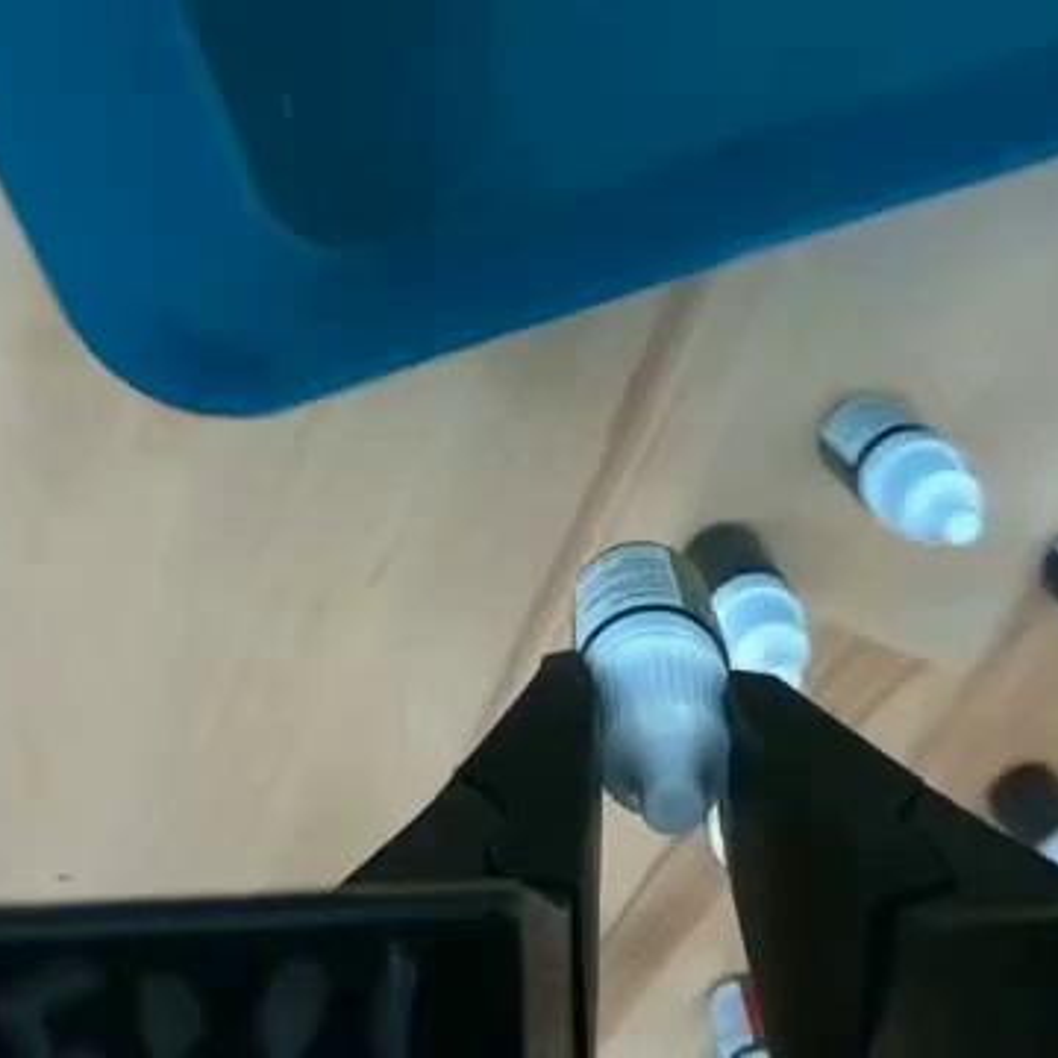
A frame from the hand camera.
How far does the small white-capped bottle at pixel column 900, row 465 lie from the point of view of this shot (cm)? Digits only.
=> 17
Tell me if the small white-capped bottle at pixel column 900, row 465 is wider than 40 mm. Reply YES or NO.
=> NO
